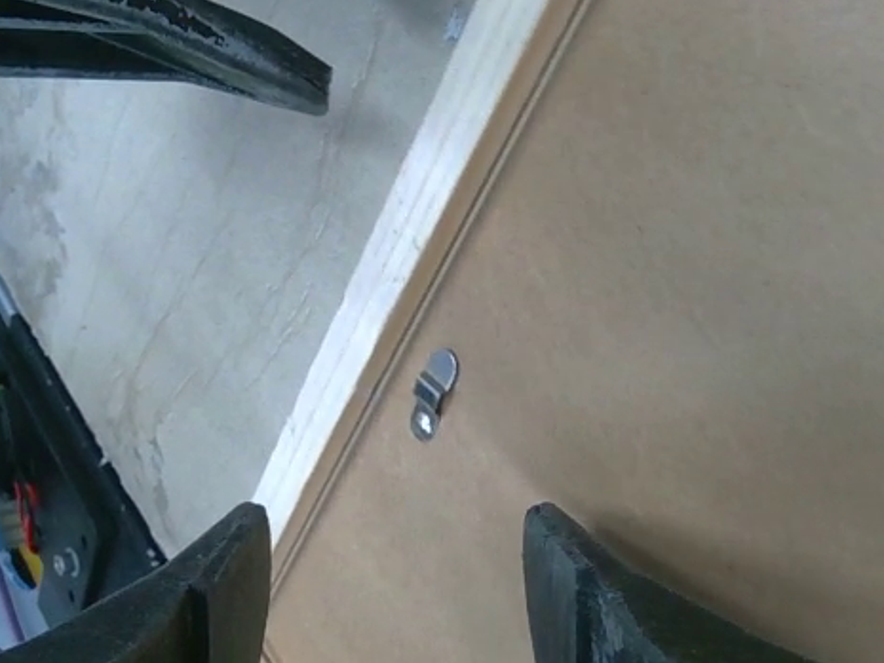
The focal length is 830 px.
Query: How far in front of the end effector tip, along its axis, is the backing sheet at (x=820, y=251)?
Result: 0.7in
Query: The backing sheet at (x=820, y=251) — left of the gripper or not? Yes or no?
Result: no
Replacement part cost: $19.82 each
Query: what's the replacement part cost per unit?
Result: $19.82 each
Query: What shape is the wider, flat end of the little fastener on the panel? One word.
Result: Rounded
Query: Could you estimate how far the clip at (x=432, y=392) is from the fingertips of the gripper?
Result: 1.7in
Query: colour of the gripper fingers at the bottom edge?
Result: Black or dark grey
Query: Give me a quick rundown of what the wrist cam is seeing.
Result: A flat panel with a pale edge strip fills the right side of the view, with a small fastener attached near its border. Two gripper fingers come in from the bottom. A worn, scuffed surface and some dark equipment are visible on the left.
